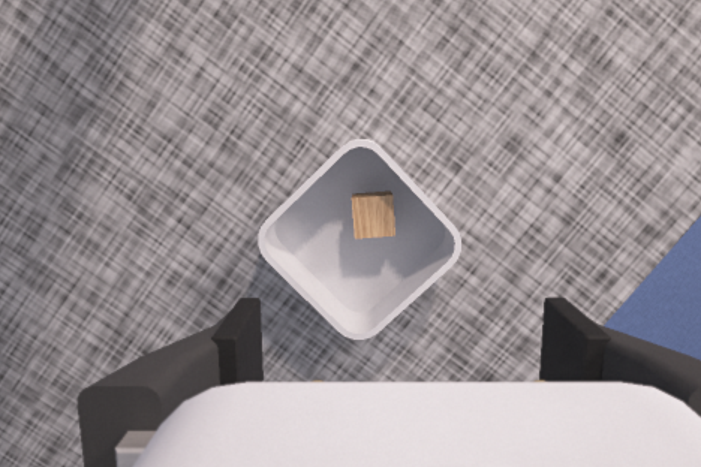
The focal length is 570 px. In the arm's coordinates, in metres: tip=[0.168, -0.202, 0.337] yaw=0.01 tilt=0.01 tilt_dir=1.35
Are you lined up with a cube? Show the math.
Cube: at (373, 214)
Going straight down, the gripper lands at: (375, 202)
Error right in the image ≈ -0.001 m
Error up in the image ≈ -0.009 m
Image right, in the arm's axes = (cos(yaw), sin(yaw)) = (cos(0.01), sin(0.01)) = (1.000, 0.010)
Image up, in the arm's axes = (-sin(yaw), cos(yaw)) = (-0.010, 1.000)
Move = error right × image right + error up × image up = -0.001 × (1.000, 0.010) + (-0.009) × (-0.010, 1.000) = (-0.001, -0.009) m
Target = tip + move = (0.168, -0.202) + (-0.001, -0.009) = (0.167, -0.211) m
Length of the move = √((-0.001)² + (-0.009)²) = 0.009 m
Lined up (within 0.02 m)? 0.009 < 0.02, so yes
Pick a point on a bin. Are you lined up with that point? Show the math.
Bin: at (360, 267)
Going straight down, the gripper lands at: (375, 202)
Error right in the image ≈ -0.012 m
Error up in the image ≈ -0.057 m
Image right, in the arm's axes = (cos(yaw), sin(yaw)) = (cos(0.01), sin(0.01)) = (1.000, 0.010)
Image up, in the arm's axes = (-sin(yaw), cos(yaw)) = (-0.010, 1.000)
Move = error right × image right + error up × image up = -0.012 × (1.000, 0.010) + (-0.057) × (-0.010, 1.000) = (-0.011, -0.057) m
Target = tip + move = (0.168, -0.202) + (-0.011, -0.057) = (0.157, -0.259) m
Length of the move = √((-0.011)² + (-0.057)²) = 0.058 m
Lined up (within 0.02 m)? 0.058 ≥ 0.02, so no
